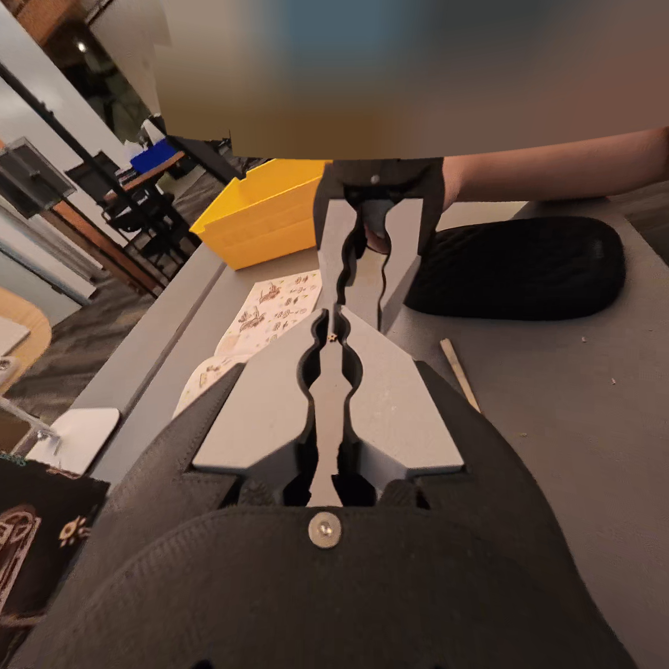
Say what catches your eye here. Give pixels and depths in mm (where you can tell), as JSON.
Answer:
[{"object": "yellow bin", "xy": [260, 221], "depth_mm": 447}, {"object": "instruction booklet", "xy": [275, 307], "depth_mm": 408}, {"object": "grey tabletop", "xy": [543, 434], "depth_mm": 185}, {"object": "tiny wooden gear", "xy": [331, 337]}]

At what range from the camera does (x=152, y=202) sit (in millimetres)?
2132

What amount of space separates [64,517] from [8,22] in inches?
253.81

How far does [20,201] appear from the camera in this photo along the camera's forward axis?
1720 millimetres

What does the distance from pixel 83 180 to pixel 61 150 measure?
2.06 metres

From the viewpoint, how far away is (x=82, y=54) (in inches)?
187.32

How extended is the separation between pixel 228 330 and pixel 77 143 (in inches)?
71.29

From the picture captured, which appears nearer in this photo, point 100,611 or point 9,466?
point 100,611

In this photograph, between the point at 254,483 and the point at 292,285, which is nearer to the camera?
the point at 254,483

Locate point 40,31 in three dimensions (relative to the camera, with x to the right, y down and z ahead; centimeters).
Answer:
(-444.9, -458.6, 424.3)

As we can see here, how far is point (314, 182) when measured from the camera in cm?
38.4

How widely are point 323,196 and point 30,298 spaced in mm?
4536

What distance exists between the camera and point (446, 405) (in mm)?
79

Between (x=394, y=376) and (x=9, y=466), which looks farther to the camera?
(x=9, y=466)

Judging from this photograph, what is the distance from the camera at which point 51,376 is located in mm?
2467

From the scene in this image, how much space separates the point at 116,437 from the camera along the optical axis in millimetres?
365

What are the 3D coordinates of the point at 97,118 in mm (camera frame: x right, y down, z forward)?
(-3644, -3307, 4308)

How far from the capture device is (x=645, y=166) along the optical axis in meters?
0.27
